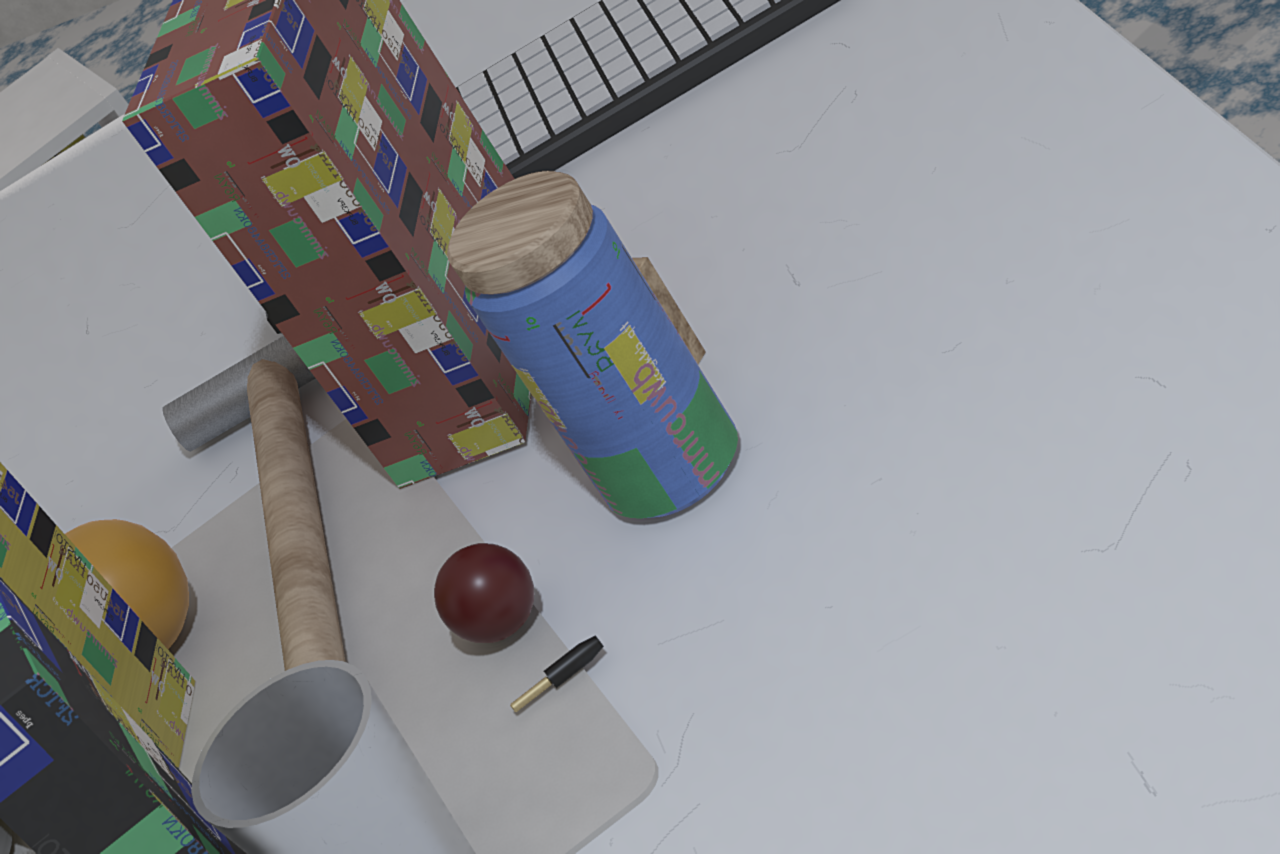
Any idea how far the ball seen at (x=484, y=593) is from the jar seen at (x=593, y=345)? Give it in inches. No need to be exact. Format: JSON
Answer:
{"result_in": 4}
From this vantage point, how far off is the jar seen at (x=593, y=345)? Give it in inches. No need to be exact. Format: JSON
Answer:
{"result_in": 33}
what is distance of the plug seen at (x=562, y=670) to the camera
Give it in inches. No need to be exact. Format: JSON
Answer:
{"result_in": 33}
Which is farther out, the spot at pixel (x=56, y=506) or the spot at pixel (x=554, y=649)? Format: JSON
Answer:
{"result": "spot at pixel (x=56, y=506)"}
